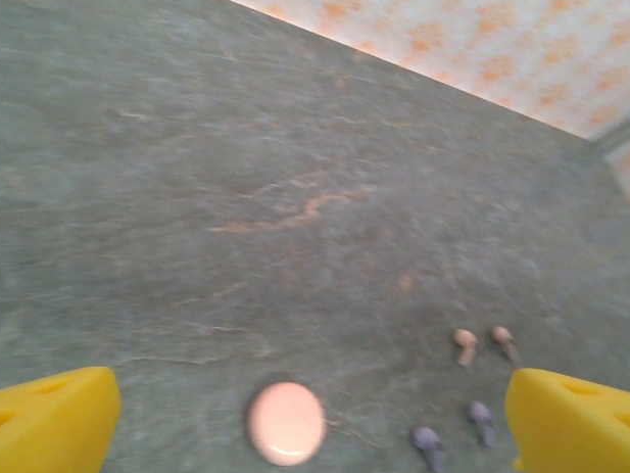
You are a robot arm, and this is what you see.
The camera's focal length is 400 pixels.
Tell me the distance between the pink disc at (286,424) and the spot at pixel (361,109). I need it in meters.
Roughly 0.364m in a straight line.
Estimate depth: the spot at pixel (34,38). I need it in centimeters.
Roughly 32.4cm.
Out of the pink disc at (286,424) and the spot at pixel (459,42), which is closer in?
The pink disc at (286,424) is closer to the camera.
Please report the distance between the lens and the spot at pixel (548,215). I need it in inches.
It's roughly 22.3in from the lens.
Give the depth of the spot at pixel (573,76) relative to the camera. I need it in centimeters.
66.9cm from the camera.
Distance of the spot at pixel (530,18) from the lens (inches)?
22.4in.
